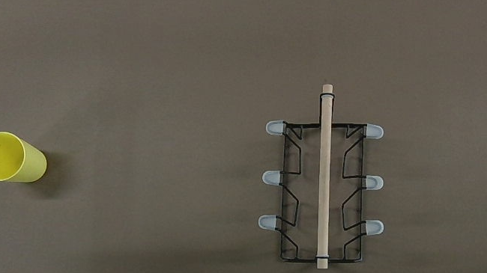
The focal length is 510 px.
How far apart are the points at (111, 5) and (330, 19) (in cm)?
38.1
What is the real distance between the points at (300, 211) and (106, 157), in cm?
33.6
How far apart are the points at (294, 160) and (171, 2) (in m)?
0.352
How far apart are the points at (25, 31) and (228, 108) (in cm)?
37.6
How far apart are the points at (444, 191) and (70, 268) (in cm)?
62.7
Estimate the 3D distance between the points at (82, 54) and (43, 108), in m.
0.113
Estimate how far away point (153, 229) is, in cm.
85.0
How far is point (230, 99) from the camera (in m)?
0.877
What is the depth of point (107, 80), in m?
0.878
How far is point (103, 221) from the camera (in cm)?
84.8
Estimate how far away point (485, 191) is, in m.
0.855
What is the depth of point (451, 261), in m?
0.844
